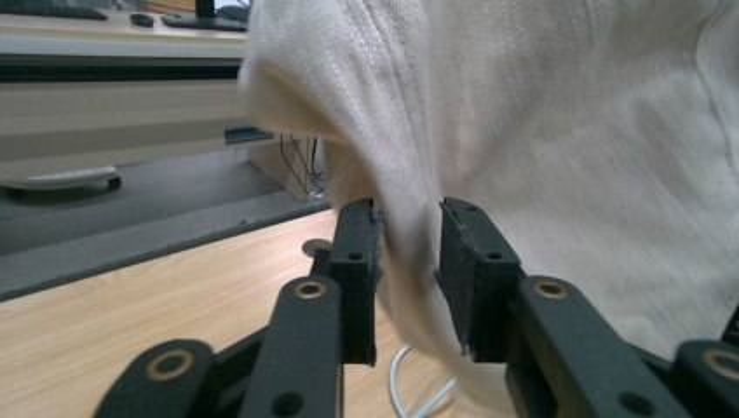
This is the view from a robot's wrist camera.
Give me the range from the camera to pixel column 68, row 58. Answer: 96.3 centimeters
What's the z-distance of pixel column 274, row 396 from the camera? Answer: 4.8 centimeters
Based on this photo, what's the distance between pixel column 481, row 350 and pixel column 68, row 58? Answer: 126.0 centimeters
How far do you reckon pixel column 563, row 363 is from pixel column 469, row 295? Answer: 2.7 centimeters
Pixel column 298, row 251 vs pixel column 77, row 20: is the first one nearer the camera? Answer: yes
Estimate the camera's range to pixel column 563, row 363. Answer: 5.3 centimeters
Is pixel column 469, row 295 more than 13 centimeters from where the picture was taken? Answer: no
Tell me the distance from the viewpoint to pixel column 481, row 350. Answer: 8.1 centimeters
